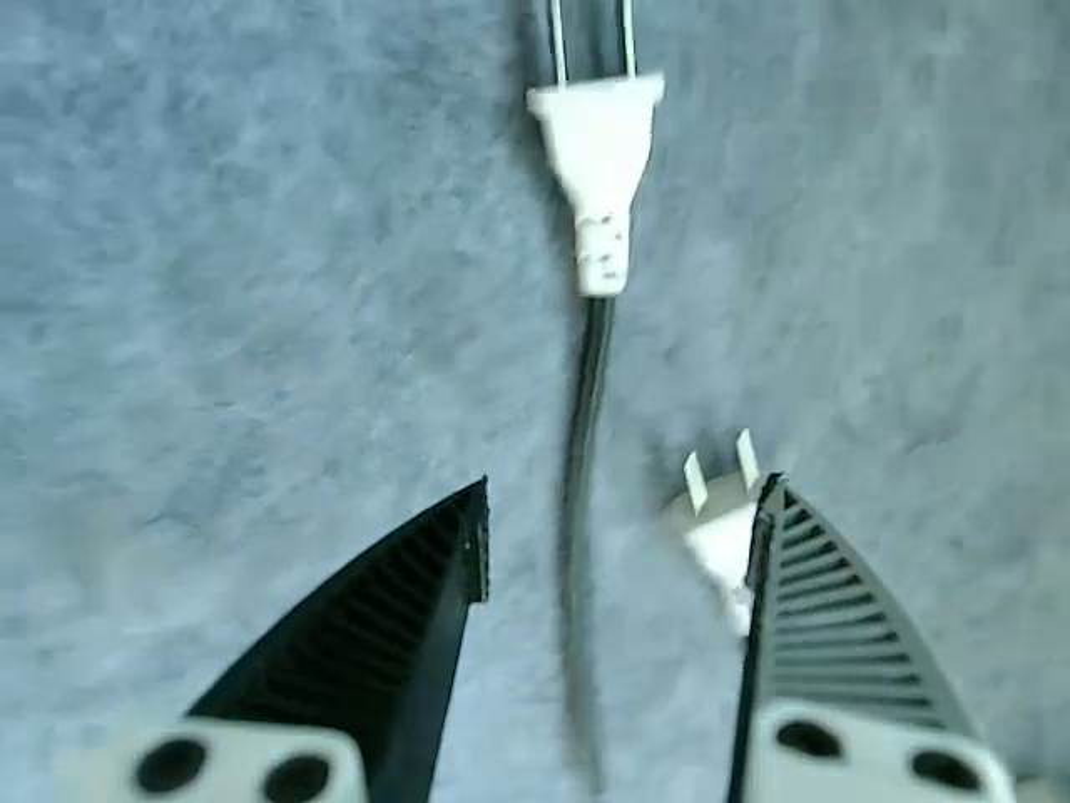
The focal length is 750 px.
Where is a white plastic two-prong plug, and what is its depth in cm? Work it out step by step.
Location: (596, 121)
Opposite edges: (543, 135), (650, 156)
Size in pixels = √((650 − 543)² + (156 − 135)²) = 109 px
Actual size ≈ 2.0 cm
Distance from the camera = focal length × actual size / size in pixels = 750 × 2.0 / 109 = 13.8 cm
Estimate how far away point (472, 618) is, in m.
0.178
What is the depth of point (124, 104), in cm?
13.4
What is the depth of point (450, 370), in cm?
15.7
